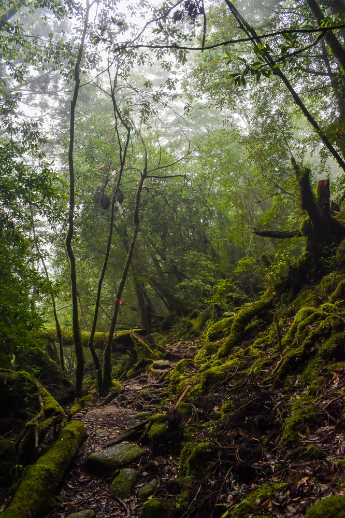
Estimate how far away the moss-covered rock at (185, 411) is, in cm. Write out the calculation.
Edges: (185, 402), (185, 418)
True span ≈ 29.8 cm
Span in pixels = 418 - 402 = 16 px
Focal length ≈ 300 px
Distance = focal length * true span / span in pixels = 300 * 29.8 / 16 = 558.8 cm
